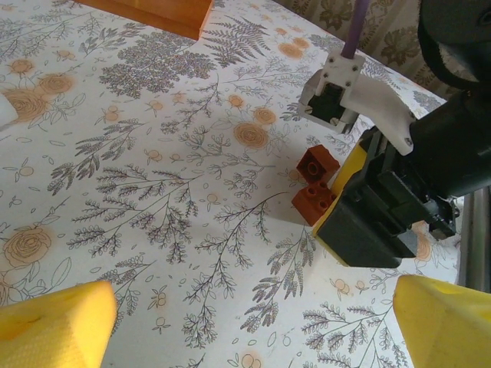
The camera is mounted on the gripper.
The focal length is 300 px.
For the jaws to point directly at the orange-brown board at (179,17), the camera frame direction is up.
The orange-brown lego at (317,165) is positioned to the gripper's right.
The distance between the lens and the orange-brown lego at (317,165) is 29.6 cm.
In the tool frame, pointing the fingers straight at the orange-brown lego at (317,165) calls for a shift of 6.6 cm right and 4.0 cm down.
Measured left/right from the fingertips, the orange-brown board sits 9.6 cm left.
